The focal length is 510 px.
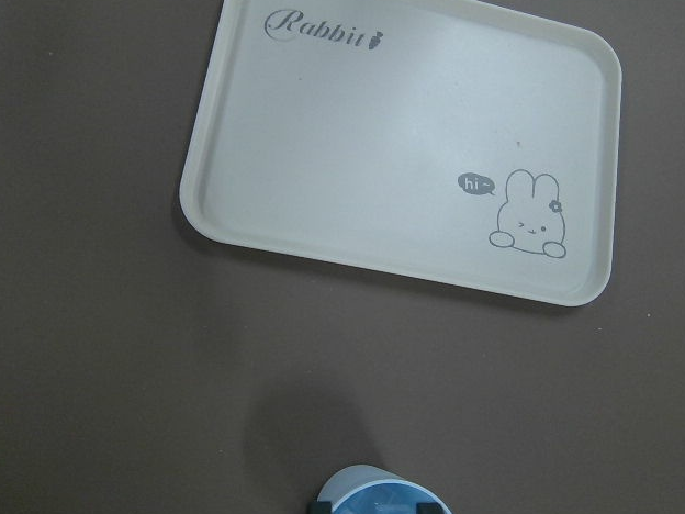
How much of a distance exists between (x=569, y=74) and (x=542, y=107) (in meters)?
0.04

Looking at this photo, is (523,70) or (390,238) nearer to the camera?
(390,238)

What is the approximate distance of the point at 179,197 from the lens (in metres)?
0.34

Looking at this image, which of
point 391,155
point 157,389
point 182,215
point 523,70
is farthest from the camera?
point 523,70

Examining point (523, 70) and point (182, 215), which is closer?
point (182, 215)

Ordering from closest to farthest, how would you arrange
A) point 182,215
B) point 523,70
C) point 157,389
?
point 157,389, point 182,215, point 523,70

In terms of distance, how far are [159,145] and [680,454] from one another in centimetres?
42.6

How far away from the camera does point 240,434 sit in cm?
32.2

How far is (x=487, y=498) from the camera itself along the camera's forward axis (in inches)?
13.34

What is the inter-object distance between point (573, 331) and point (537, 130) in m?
0.15

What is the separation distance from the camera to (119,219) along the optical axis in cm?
33.3

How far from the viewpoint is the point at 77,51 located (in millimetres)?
348

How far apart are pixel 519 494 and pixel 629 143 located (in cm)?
27.8

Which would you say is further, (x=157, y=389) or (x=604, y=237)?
(x=604, y=237)

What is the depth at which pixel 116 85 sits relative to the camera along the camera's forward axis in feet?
1.14

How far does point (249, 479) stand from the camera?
12.53 inches

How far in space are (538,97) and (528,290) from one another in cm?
15.2

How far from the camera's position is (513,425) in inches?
13.78

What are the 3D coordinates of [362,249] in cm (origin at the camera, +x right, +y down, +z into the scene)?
(1.4, -0.5, 35.4)

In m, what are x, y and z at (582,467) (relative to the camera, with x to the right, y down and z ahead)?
(0.166, 0.145, 0.353)

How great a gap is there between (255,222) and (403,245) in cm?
10.4

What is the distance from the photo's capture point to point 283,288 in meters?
0.34

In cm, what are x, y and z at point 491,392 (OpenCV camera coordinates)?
(10.2, 9.3, 35.2)
